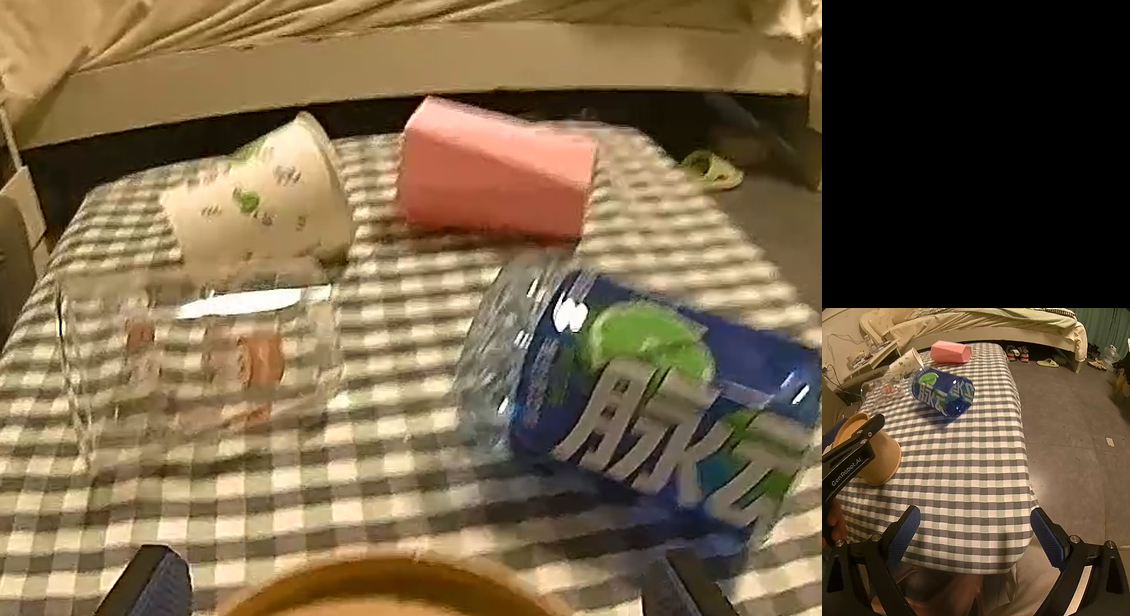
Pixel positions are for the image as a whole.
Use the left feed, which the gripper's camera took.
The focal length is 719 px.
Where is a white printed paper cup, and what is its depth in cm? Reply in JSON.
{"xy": [262, 208], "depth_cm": 31.7}
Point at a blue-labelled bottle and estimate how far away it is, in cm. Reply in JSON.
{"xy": [648, 405], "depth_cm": 19.8}
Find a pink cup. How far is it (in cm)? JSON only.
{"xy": [496, 184], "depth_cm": 34.9}
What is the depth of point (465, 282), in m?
0.344
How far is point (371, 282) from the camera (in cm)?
34.8
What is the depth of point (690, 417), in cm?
19.3
